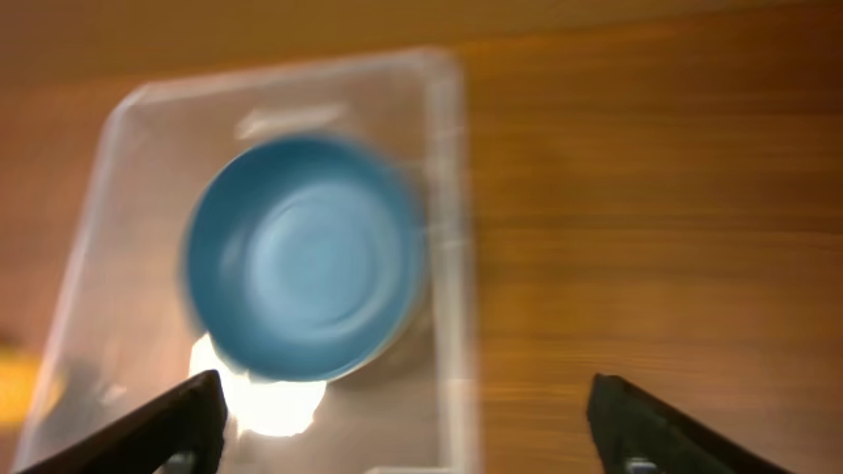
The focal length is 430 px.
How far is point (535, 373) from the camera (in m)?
0.344
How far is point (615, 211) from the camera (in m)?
0.382
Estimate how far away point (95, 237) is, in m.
0.458
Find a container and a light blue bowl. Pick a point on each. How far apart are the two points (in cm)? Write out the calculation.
Container: pixel (385, 421), depth ≈ 34.8 cm
Light blue bowl: pixel (306, 249), depth ≈ 38.2 cm
Offset across the image ≈ 15.8 cm
Depth offset = 38.2 - 34.8 = 3.4 cm
Distance = √(offset across the image² + depth offset²) = √(15.8² + 3.4²) = 16.2 cm
